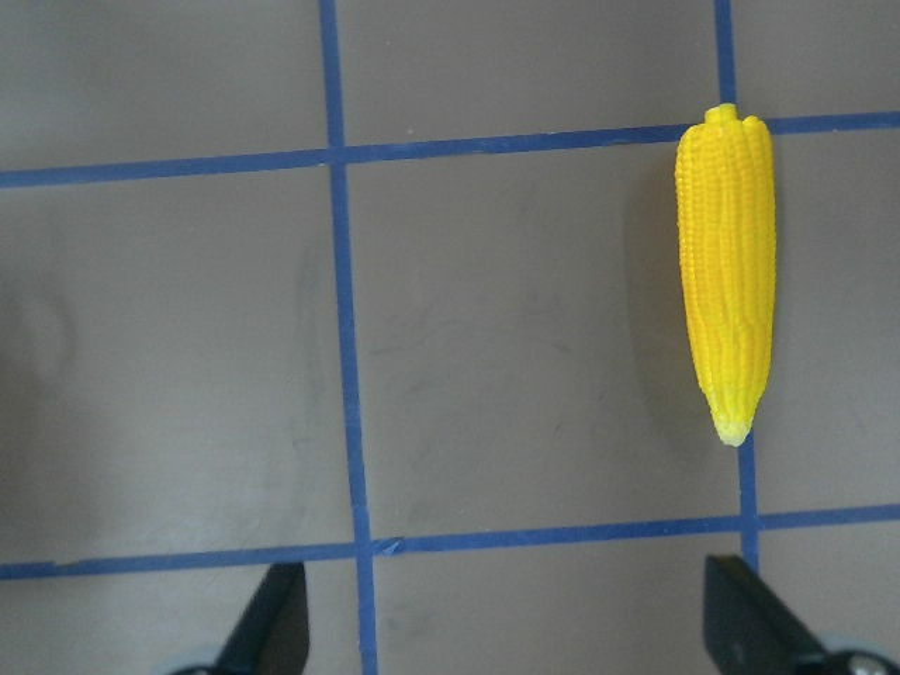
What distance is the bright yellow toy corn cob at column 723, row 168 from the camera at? I'd estimate 0.345 metres.
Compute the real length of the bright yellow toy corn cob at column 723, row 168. 0.189 metres or so.
